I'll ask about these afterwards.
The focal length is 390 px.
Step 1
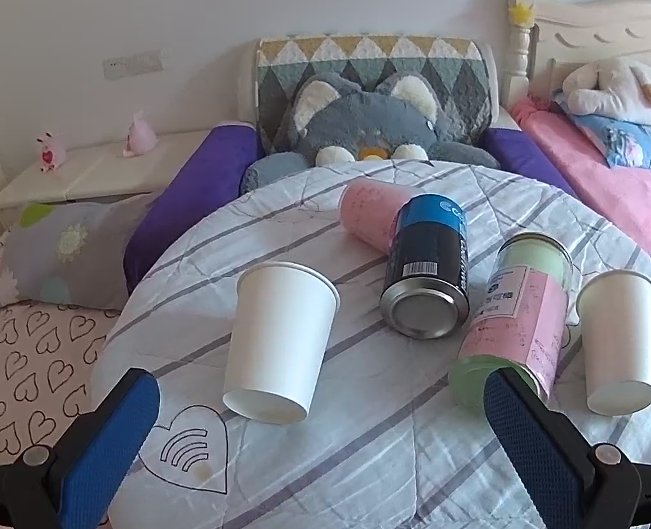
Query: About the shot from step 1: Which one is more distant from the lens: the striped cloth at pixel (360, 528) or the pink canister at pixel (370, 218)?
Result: The pink canister
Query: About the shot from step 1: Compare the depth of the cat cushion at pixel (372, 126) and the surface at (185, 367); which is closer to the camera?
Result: The surface at (185, 367)
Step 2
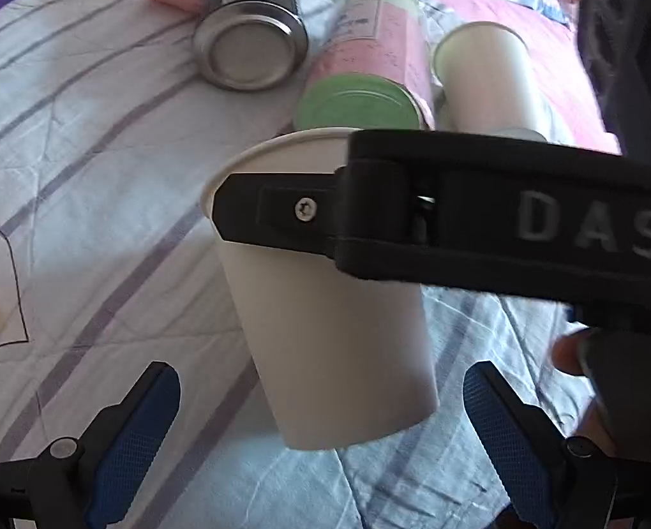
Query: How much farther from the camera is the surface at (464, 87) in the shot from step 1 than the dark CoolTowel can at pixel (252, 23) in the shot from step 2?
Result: 799 mm
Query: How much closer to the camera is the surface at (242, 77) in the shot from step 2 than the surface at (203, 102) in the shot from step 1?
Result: 1041 mm
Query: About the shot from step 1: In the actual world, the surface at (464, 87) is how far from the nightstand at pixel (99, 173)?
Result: Around 1177 mm
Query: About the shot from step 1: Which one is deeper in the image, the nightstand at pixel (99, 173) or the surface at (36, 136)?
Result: The surface at (36, 136)
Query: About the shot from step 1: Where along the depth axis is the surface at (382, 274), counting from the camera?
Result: Around 346 mm
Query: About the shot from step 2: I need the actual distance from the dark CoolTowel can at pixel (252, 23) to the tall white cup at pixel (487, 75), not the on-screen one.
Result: Around 137 mm
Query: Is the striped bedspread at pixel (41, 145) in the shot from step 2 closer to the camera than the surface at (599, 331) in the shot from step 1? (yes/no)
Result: Yes
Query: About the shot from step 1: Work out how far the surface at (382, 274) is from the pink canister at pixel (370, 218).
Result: Around 51 mm
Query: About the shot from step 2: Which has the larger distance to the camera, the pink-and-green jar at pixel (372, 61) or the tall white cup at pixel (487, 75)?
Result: The tall white cup
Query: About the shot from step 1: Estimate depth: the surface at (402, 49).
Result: Around 986 mm
